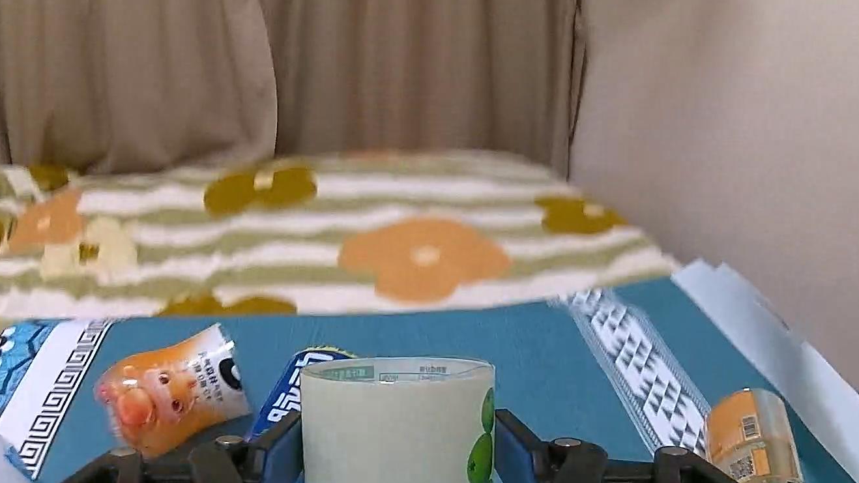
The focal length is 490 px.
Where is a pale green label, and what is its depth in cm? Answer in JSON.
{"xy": [400, 459], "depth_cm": 11.5}
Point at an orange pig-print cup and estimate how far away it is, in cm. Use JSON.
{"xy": [175, 397], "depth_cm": 24.0}
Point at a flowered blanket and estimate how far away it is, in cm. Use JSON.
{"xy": [345, 244], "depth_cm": 86.1}
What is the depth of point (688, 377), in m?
0.324
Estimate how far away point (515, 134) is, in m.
1.428
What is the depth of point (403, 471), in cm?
11.5
